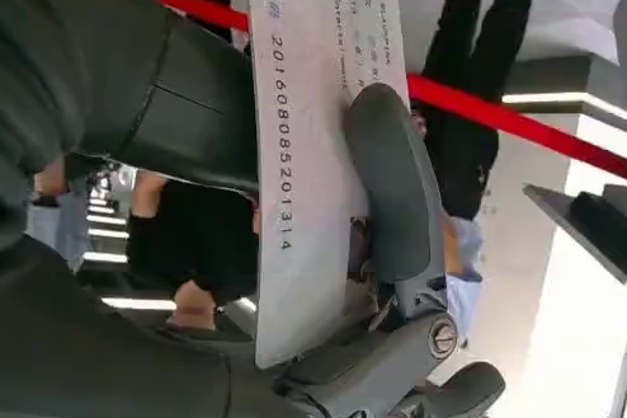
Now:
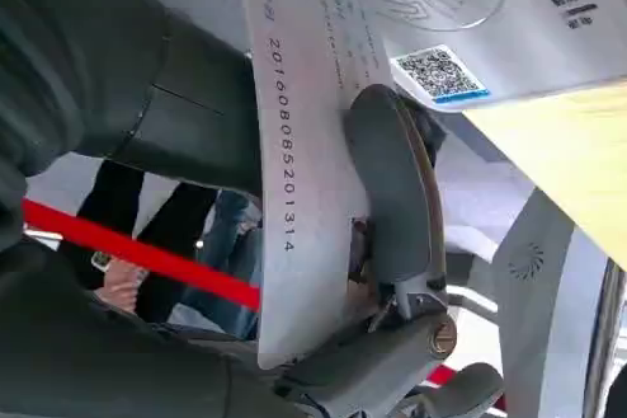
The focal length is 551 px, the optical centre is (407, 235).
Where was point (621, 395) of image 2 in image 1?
out of view
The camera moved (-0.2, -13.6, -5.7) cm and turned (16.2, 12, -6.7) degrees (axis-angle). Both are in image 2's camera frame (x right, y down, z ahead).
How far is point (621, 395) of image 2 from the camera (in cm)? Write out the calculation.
In image 1: out of view, so can't triangulate
Estimated depth ≈ 159.6 cm
